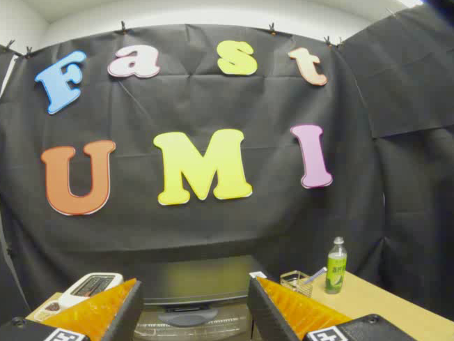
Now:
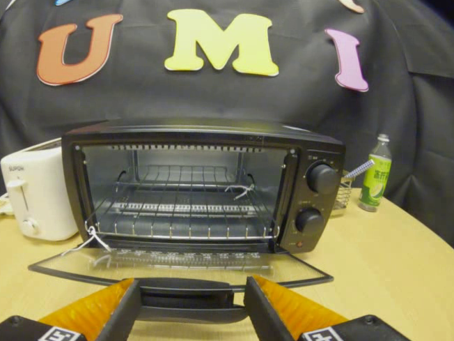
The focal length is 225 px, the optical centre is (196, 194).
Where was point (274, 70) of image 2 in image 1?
[248, 191]
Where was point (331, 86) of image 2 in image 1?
[298, 190]
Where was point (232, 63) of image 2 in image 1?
[213, 191]
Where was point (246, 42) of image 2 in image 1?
[222, 165]
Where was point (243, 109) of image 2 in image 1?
[226, 231]
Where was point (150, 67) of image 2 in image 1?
[147, 202]
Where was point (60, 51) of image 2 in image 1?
[65, 179]
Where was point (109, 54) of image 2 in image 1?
[110, 188]
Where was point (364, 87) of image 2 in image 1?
[328, 180]
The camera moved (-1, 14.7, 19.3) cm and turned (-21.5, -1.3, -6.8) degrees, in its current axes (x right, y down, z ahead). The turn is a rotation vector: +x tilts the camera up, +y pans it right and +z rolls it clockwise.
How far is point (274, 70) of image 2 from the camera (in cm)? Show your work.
Match in image 1: (248, 191)
Lens distortion: too large to triangulate
Estimated depth ≈ 55.8 cm
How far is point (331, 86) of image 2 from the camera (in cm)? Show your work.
Match in image 1: (298, 190)
Lens distortion: too large to triangulate
Estimated depth ≈ 57.0 cm
